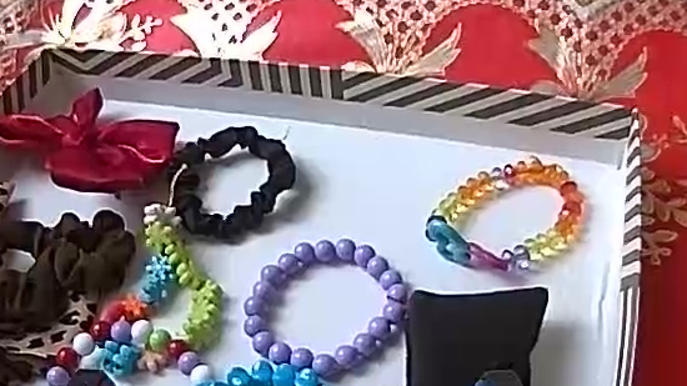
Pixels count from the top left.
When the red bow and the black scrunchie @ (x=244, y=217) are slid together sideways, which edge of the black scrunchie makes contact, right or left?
Left
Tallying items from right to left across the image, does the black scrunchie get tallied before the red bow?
Yes
